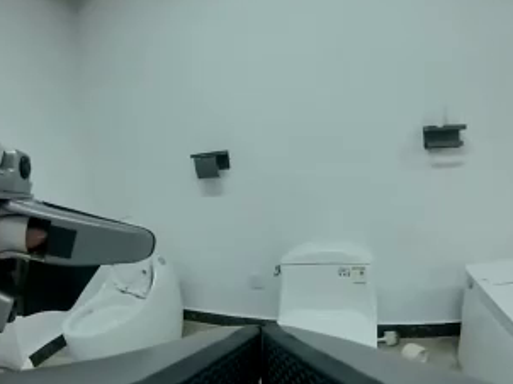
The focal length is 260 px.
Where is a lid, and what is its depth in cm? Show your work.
Location: (313, 252)
Edges: (286, 254), (369, 254)
Span in the image = 369 - 286 = 83 px
Physical span ≈ 32.9 cm
Distance = focal length * physical span / span in the image = 260 * 32.9 / 83 = 103.1 cm
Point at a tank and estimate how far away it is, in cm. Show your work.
Location: (326, 289)
Edges: (281, 294), (374, 294)
Span in the image = 374 - 281 = 93 px
Physical span ≈ 36.9 cm
Distance = focal length * physical span / span in the image = 260 * 36.9 / 93 = 103.2 cm
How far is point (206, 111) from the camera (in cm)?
131.9
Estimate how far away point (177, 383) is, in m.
0.062
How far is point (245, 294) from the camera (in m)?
1.474
